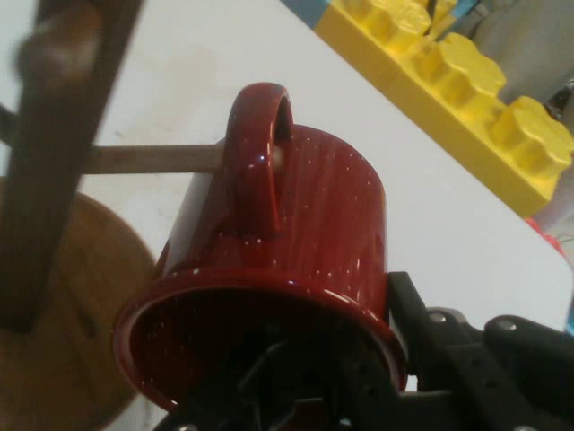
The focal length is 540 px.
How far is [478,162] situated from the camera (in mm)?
839

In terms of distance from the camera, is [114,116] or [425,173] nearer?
[114,116]

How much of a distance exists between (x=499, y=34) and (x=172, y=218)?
2.583 feet

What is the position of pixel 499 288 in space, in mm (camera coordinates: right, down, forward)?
(187, 65, 482)

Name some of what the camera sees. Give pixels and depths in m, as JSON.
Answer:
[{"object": "rack peg", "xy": [152, 159], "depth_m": 0.190}, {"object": "mug handle", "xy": [257, 152], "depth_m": 0.137}]

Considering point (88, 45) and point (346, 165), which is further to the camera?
point (346, 165)

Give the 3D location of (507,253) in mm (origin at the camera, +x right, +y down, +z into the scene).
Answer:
(208, 37, 519)

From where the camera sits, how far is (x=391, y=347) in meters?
0.147

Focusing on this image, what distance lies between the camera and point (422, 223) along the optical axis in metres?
0.484

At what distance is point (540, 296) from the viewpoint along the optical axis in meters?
0.505

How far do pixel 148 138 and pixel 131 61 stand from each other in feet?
0.255

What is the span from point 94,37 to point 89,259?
17.1 cm

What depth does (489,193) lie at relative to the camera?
0.564 m

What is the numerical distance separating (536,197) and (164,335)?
75.3cm

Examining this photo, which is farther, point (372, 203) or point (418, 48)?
point (418, 48)

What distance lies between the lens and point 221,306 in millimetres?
203

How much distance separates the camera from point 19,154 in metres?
0.173

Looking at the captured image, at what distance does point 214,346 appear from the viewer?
0.202 m
